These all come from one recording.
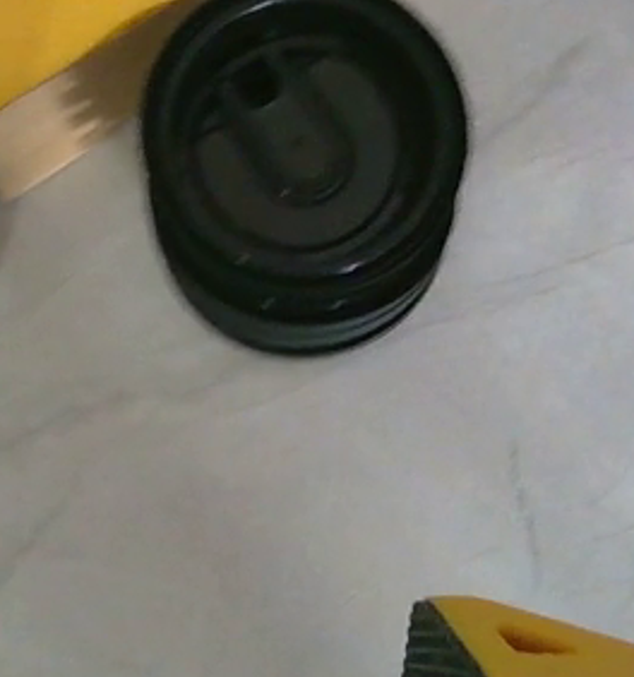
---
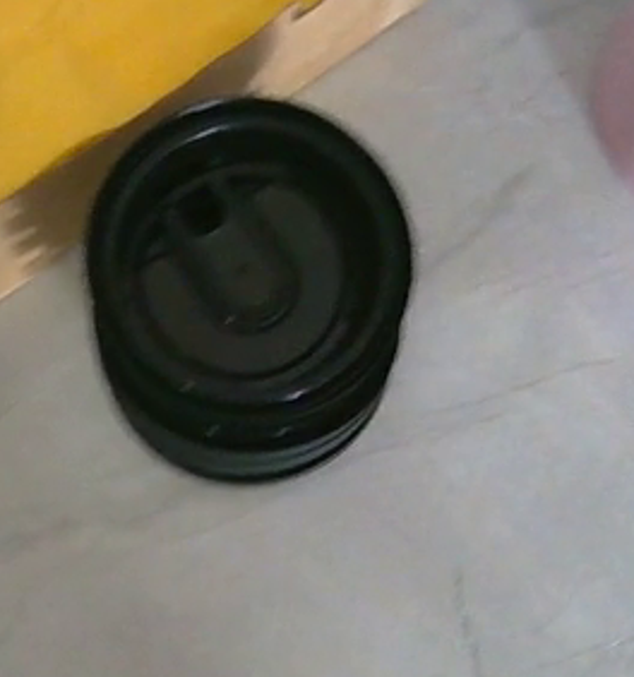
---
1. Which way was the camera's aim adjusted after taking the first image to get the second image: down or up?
up
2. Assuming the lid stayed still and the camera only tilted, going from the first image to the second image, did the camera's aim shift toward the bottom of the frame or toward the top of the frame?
toward the top of the frame
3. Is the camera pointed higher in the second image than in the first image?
yes
